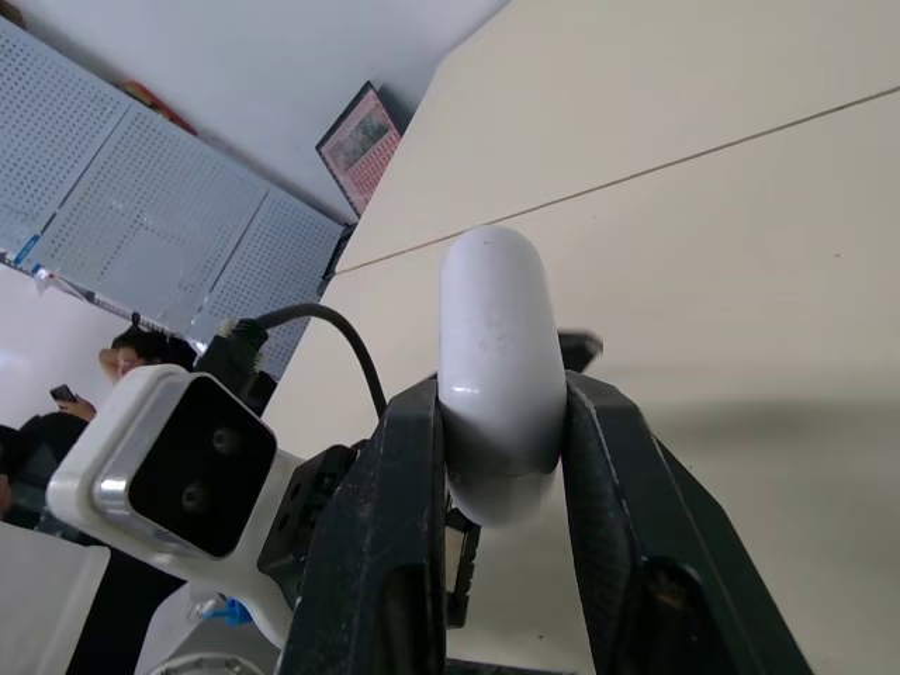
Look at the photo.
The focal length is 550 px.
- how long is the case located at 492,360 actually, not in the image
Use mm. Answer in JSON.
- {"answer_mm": 54}
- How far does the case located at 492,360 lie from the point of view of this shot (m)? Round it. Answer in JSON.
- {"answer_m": 0.08}
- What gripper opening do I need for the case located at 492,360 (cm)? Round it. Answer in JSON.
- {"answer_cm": 2}
